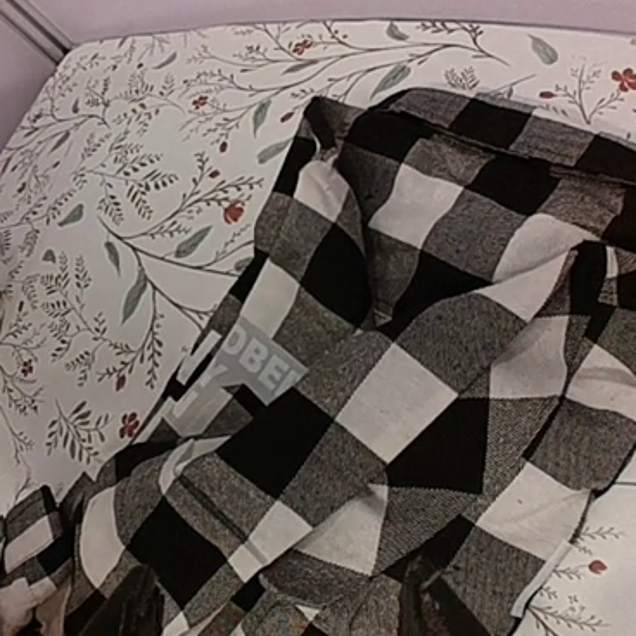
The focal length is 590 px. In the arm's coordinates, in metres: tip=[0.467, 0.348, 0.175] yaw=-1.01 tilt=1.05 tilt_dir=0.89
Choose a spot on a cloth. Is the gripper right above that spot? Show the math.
Cloth: at (453, 324)
Going straight down, the gripper lands at: (470, 580)
Error right in the image: about 0.015 m, ignoring height (the point only appears left of the landing spot because of the viewpoint)
Error up in the image: about 0.099 m
Image right, in the arm's axes = (cos(yaw), sin(yaw)) = (cos(-1.01), sin(-1.01)) = (0.532, -0.847)
Image up, in the arm's axes = (-sin(yaw), cos(yaw)) = (0.847, 0.532)
Move = error right * image right + error up * image up = 0.015 * (0.532, -0.847) + 0.099 * (0.847, 0.532) = (0.092, 0.040) m
Target = tip + move = (0.467, 0.348) + (0.092, 0.040) = (0.559, 0.388) m
Distance to move = sqrt(0.092^2 + 0.040^2) = 0.100 m
Lined up (within 0.02 m)? 0.100 >= 0.02, so no
